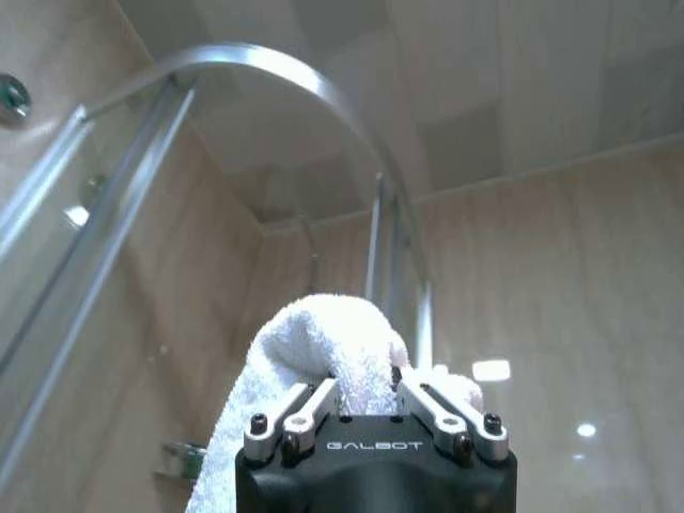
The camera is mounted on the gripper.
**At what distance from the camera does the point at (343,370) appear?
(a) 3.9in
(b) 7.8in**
b

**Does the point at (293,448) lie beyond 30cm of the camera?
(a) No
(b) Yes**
a

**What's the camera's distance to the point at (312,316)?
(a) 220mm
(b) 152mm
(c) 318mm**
a

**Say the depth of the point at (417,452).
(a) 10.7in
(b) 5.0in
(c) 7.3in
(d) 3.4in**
b

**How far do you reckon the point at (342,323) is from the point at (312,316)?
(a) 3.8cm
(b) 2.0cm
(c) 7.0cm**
b

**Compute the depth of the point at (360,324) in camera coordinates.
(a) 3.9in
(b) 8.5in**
b

